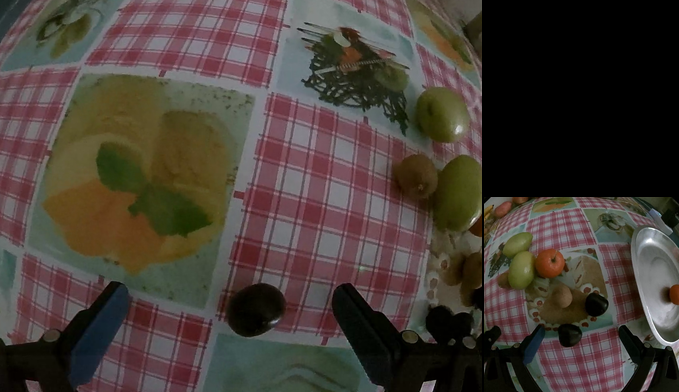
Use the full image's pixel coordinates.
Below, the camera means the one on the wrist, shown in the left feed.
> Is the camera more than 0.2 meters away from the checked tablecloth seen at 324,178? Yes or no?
No.
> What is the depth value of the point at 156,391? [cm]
Depth: 9.7 centimeters.
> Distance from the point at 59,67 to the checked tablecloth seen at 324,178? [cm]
That's roughly 19.4 centimeters.
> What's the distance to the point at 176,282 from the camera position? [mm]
About 110 millimeters.
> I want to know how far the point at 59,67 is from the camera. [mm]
Maybe 123 millimeters.
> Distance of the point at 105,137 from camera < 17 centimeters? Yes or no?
Yes.
